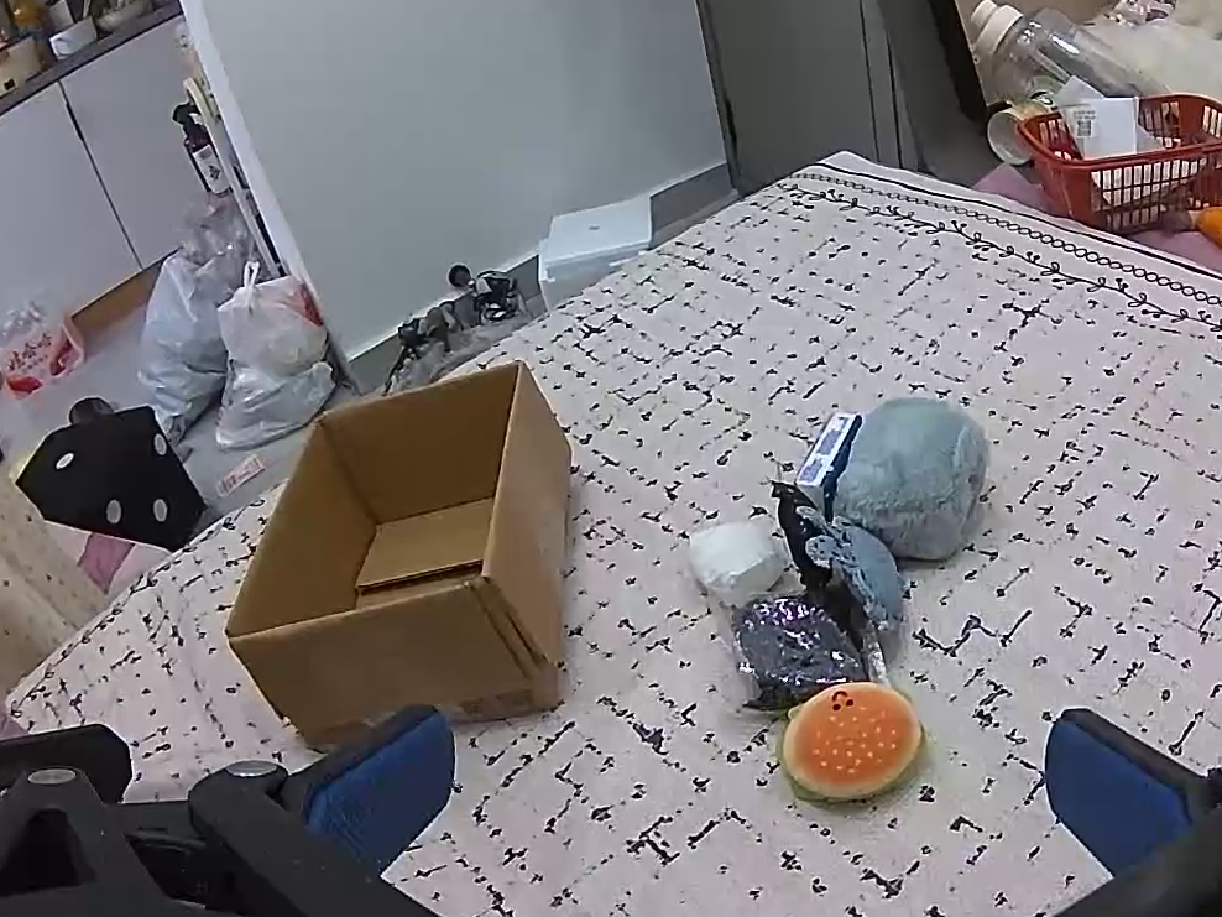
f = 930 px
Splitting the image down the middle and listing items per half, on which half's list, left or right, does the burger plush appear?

Right.

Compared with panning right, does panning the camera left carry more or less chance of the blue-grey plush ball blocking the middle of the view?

Less.

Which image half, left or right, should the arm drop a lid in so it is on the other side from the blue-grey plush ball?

Left.

